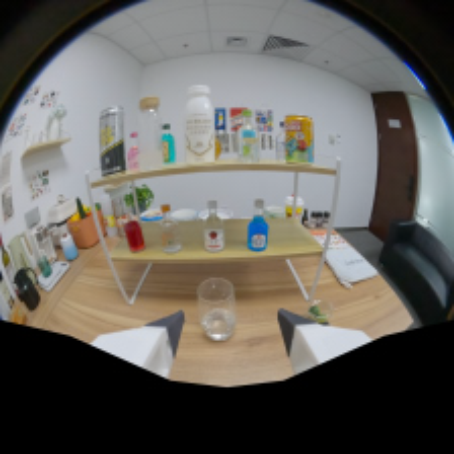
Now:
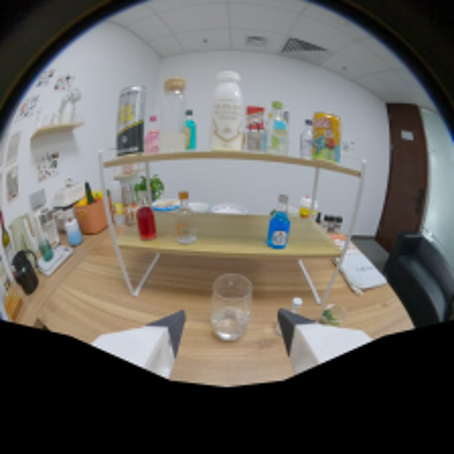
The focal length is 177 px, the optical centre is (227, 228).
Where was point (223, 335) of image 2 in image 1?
[214, 335]
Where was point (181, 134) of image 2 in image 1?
[158, 150]
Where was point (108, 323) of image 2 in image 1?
[108, 331]
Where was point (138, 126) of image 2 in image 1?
[119, 146]
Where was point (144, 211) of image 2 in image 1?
[132, 225]
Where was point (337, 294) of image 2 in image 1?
[326, 290]
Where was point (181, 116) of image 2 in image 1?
[157, 133]
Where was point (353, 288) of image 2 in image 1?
[342, 282]
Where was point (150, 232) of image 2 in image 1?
[139, 243]
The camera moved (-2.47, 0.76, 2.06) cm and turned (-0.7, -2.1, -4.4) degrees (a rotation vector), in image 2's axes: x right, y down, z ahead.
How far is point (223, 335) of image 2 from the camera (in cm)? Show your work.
In image 1: (214, 335)
Lens distortion: too large to triangulate
Depth ≈ 27.9 cm
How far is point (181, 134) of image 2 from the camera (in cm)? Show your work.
In image 1: (158, 150)
Lens distortion: too large to triangulate
Depth ≈ 25.7 cm
